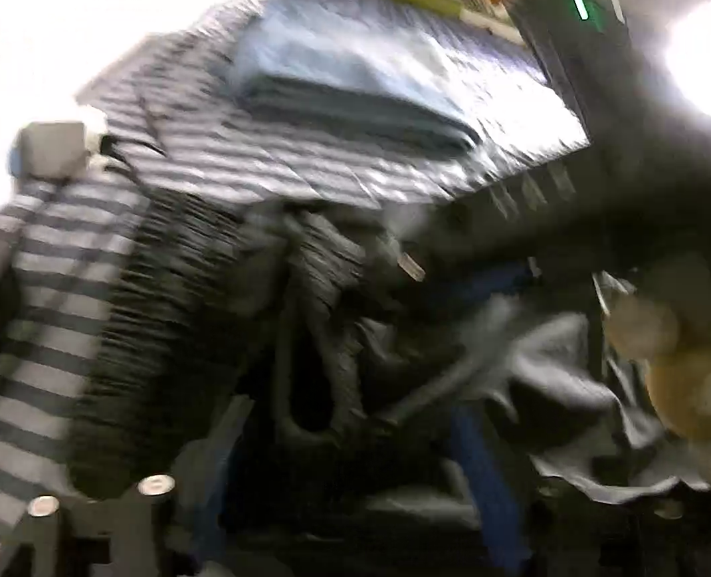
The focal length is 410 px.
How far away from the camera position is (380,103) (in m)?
0.350

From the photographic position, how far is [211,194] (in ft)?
0.870

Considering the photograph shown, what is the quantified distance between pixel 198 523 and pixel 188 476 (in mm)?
14

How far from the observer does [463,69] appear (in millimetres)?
661

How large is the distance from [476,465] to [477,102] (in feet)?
1.874

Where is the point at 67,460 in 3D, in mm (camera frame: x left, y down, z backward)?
(124, 73, -134)

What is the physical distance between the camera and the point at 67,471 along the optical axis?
0.132 meters

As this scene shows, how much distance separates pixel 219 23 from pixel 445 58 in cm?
35.7

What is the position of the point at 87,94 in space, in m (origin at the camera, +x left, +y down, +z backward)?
(0.274, -0.200, -0.322)

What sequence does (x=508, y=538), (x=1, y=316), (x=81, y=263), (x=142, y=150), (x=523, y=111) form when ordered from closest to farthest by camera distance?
(x=508, y=538) → (x=1, y=316) → (x=81, y=263) → (x=142, y=150) → (x=523, y=111)

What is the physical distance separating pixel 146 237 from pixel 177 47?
0.417 m

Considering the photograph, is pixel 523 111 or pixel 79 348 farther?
pixel 523 111

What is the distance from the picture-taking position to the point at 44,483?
0.128 m

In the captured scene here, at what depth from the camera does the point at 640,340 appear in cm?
9.7

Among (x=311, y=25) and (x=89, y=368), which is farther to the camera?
(x=311, y=25)

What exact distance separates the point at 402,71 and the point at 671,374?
410 millimetres

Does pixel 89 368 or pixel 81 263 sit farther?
pixel 81 263

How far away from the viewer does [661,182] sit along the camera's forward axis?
0.074m

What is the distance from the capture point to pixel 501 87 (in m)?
0.650

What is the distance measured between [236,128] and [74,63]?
0.207 metres

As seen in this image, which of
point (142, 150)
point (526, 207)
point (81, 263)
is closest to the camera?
point (526, 207)

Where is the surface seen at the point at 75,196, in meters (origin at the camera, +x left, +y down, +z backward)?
(0.193, -0.065, -0.233)

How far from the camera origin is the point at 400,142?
0.372 meters
